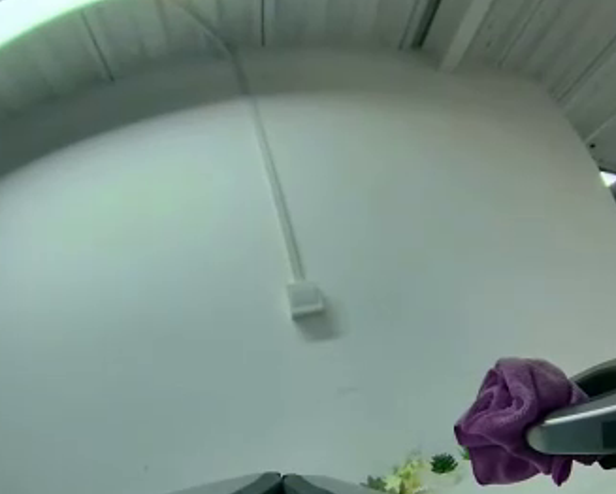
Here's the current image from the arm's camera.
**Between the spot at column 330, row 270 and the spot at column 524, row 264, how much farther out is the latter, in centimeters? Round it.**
12 cm

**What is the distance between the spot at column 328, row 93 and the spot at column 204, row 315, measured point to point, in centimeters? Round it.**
98 cm

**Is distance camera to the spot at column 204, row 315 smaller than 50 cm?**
No

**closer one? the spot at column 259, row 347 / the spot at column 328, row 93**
The spot at column 259, row 347

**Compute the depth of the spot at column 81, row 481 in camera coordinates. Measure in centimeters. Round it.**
46 cm

